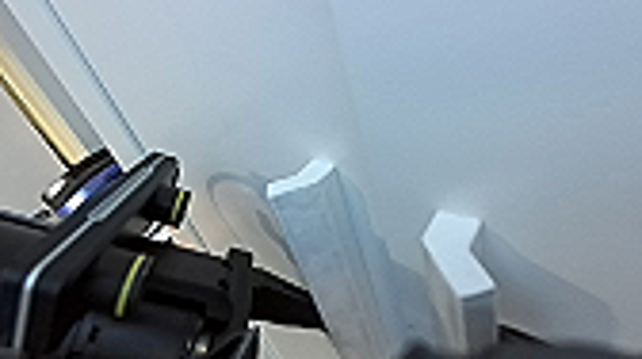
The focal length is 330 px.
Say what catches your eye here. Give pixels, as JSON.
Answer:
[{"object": "upright handles", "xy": [334, 250]}]

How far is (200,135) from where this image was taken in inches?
8.90

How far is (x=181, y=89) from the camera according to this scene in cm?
20.7

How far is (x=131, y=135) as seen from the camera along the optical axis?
32.1cm

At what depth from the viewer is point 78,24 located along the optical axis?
253 millimetres

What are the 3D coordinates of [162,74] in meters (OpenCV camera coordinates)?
(-0.096, -0.069, 0.213)

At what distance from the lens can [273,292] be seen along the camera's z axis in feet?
0.679

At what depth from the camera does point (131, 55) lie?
0.225m

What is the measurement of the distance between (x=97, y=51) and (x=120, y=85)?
0.029 meters

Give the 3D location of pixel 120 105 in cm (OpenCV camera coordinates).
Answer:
(-16.9, -6.9, 29.4)

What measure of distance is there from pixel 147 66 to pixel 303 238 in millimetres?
162

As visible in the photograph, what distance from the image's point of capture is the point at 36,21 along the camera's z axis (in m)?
0.296

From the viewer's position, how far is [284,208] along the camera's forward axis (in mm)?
147

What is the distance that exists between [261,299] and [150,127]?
17.5 cm

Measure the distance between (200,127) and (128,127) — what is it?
143 millimetres
